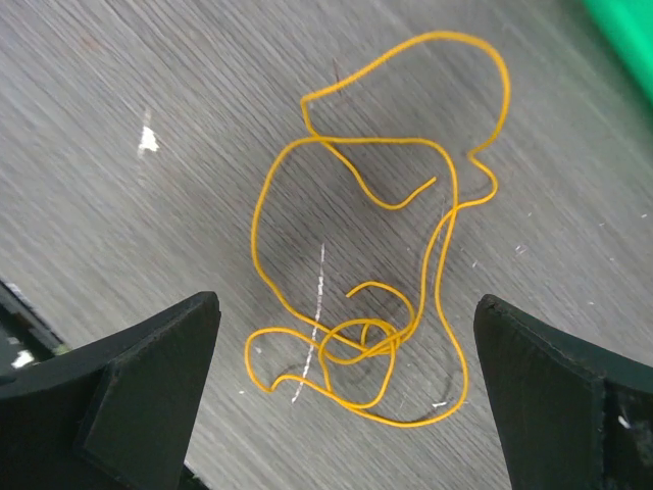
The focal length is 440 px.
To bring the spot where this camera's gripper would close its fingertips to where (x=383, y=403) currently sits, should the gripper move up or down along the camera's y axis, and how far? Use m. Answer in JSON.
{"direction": "down", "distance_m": 0.059}

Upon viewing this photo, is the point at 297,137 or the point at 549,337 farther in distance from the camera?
the point at 297,137

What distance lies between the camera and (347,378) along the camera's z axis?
21.7cm

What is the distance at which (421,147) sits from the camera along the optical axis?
208 millimetres

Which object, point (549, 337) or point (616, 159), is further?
point (616, 159)

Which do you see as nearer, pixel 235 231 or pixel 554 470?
pixel 554 470

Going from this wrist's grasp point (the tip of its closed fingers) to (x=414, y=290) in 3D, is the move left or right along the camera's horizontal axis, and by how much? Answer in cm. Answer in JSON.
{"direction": "right", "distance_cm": 3.7}

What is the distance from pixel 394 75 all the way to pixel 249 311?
0.133m

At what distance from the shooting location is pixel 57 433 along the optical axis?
0.071 meters

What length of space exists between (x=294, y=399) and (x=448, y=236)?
0.111 meters

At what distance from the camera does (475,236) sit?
0.209 m

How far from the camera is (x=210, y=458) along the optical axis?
0.224 meters

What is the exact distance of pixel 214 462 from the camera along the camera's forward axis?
22.4cm

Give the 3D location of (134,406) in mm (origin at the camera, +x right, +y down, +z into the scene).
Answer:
(-41, 34, 95)

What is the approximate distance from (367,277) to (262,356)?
65 millimetres

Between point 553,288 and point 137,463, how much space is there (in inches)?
7.52

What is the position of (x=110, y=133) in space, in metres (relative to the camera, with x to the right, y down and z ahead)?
(-0.102, -0.053, 0.215)

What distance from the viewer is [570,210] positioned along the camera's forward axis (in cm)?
20.6

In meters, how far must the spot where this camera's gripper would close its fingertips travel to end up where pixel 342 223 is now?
0.070

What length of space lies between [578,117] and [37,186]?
261 millimetres

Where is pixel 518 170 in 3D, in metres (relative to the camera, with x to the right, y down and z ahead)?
(0.092, -0.035, 0.206)

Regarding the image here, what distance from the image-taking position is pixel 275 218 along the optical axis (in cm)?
21.4

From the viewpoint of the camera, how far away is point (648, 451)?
6.0cm

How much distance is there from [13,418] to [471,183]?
192 millimetres

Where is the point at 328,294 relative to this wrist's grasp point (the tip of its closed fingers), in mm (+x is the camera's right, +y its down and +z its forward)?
(-5, 4, 66)
